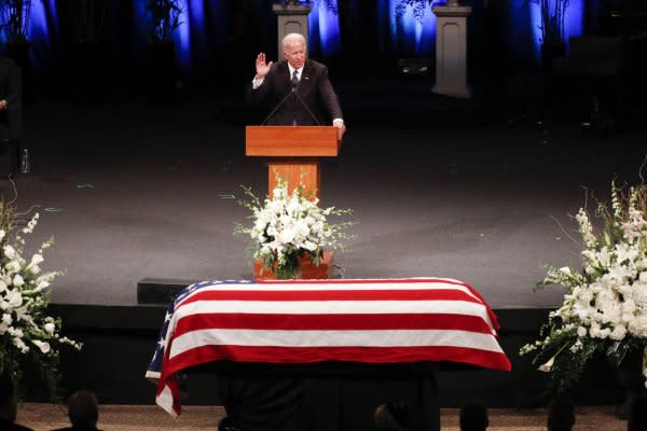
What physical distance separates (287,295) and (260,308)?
202mm

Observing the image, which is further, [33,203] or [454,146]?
[454,146]

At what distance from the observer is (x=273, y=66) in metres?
16.9

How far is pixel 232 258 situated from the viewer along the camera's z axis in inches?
674

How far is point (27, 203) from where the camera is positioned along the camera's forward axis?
68.5 ft

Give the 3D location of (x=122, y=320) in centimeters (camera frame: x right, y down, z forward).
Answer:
(-111, 58, 1451)

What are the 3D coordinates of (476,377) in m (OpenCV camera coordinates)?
(0.85, 0.90, 14.59)

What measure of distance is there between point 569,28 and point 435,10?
606 cm

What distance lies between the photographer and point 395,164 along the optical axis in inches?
983

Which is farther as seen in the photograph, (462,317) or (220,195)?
(220,195)

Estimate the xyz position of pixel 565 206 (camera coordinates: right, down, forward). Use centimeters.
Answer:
(189, -7, 2045)

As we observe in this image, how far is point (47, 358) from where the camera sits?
14.0 m

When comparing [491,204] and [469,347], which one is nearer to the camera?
[469,347]

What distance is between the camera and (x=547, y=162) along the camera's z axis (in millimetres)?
24922

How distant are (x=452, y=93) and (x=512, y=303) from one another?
1847cm

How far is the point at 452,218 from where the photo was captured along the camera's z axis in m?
19.7

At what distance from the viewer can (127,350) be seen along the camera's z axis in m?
14.6

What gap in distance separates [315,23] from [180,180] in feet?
56.7

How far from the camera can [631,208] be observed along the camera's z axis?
43.0 feet

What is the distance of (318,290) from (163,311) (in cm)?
208

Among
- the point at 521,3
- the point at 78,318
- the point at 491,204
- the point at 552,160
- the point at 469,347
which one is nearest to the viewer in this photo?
the point at 469,347

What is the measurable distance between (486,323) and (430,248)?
17.7 feet

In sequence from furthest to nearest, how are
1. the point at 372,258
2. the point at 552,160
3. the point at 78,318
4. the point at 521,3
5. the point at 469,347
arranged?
the point at 521,3
the point at 552,160
the point at 372,258
the point at 78,318
the point at 469,347
